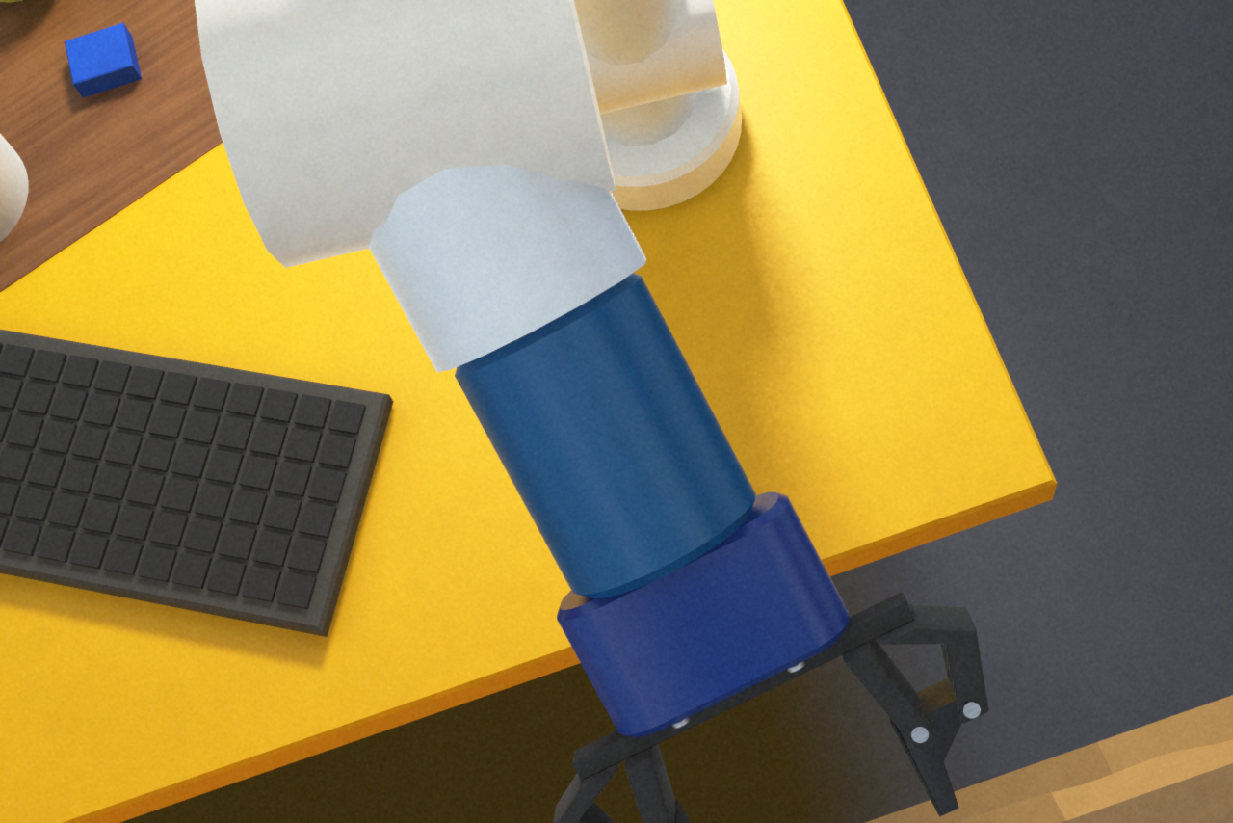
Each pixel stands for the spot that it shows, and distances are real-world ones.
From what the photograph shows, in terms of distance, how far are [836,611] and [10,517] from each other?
616mm

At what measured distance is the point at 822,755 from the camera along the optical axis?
5.398ft

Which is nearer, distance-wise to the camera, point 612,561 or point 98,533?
point 612,561

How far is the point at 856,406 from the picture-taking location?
0.961 meters

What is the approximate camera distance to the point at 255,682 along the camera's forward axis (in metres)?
0.946

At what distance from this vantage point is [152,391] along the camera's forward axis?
994 millimetres

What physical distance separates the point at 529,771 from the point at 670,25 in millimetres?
930

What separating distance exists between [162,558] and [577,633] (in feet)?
1.694

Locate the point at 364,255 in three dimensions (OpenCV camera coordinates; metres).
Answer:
(-0.138, -0.085, 1.029)

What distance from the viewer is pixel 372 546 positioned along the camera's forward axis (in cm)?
96.6

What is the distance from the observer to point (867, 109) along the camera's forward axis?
1.024 meters

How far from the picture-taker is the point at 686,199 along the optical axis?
1011mm

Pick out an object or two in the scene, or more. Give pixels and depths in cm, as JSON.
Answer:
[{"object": "block", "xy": [102, 60], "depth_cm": 107.8}]

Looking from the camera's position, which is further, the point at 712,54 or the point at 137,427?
the point at 137,427

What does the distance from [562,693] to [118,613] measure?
30.27 inches

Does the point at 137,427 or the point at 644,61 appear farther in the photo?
the point at 137,427

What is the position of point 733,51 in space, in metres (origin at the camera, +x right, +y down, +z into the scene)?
(0.065, -0.201, 1.048)

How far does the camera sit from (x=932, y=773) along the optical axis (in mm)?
498
